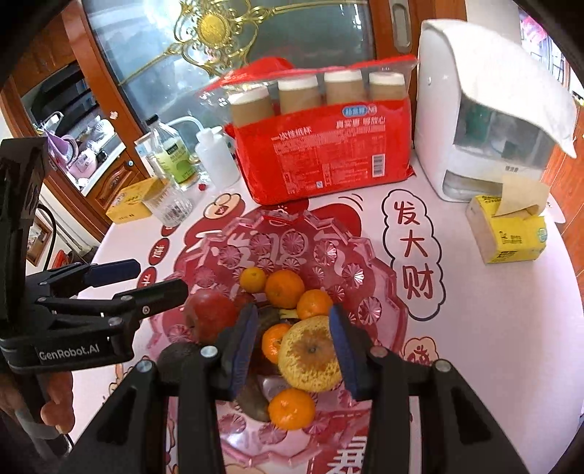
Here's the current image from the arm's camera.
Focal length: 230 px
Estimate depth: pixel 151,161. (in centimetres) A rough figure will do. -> 43 centimetres
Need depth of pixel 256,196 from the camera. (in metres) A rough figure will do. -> 0.36 metres
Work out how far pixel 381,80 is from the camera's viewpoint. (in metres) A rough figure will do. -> 0.22 metres
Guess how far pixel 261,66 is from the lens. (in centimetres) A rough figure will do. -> 23 centimetres
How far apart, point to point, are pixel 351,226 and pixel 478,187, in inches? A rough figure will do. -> 9 inches
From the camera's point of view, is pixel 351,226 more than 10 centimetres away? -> yes
